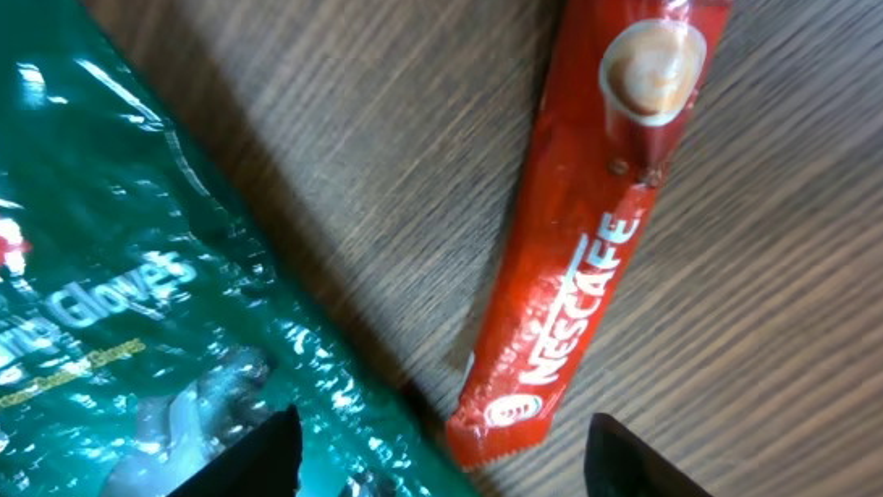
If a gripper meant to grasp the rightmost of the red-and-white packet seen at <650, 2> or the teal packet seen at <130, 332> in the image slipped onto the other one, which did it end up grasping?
The teal packet.
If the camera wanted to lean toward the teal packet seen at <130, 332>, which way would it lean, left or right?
Left.
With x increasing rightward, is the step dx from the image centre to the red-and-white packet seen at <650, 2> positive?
Yes.
